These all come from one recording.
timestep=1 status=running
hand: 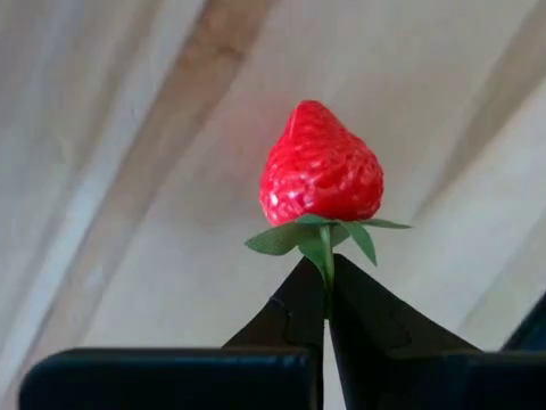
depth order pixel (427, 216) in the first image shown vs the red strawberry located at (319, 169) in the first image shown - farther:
Pixel (427, 216) in the first image shown.
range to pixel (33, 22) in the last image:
8 cm.
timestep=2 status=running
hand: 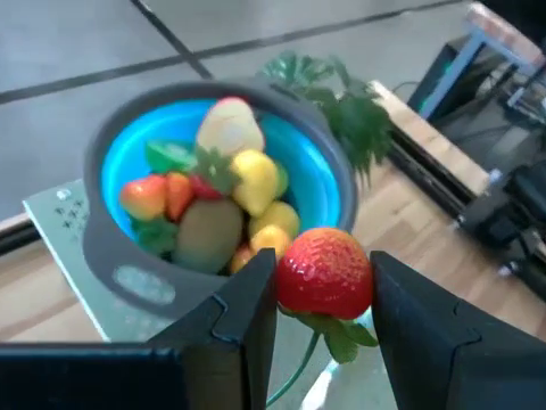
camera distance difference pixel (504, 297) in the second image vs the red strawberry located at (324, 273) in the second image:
47 cm.
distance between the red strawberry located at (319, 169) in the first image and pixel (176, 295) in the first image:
6 cm.
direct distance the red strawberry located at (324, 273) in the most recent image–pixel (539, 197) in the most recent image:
56 cm.
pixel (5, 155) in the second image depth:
149 cm.
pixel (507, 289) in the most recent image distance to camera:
57 cm.
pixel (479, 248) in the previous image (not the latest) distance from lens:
16 cm.
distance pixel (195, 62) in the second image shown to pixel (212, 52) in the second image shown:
16 cm.
